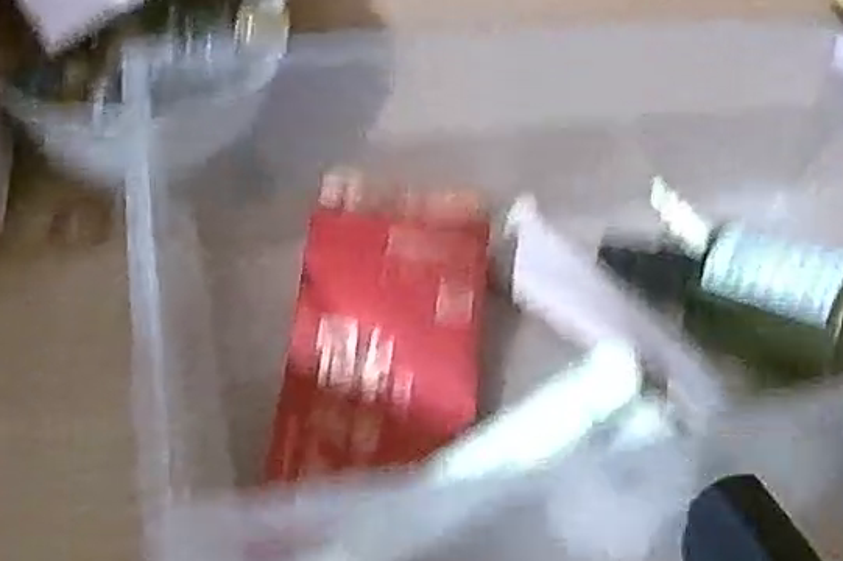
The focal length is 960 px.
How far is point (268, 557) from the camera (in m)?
0.17
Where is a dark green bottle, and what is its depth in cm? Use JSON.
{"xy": [789, 307], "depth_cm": 24.2}
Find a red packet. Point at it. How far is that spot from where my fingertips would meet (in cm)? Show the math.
Where the fingertips would meet: pixel (316, 473), depth ≈ 13.1 cm
Red packet: pixel (382, 371), depth ≈ 26.6 cm
Forward = object depth - fingertip depth = 26.6 - 13.1 = 13.5 cm
Right of the fingertips ≈ 1.8 cm
Down from the fingertips ≈ 0.7 cm
Total distance = √(forward² + right² + down²) = √(13.5² + 1.8² + 0.7²) = 13.6 cm
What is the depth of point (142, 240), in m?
0.21
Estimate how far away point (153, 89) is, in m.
0.28
